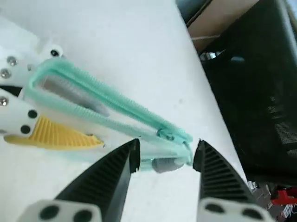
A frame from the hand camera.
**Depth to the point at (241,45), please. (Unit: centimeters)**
Around 58.7 cm

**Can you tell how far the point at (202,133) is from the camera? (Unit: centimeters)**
Around 50.1 cm

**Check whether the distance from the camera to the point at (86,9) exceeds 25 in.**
No

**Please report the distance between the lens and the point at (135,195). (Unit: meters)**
Around 0.369 m

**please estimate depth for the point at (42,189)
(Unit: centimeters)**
Around 28.8 cm

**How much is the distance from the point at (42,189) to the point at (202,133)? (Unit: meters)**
Around 0.348 m

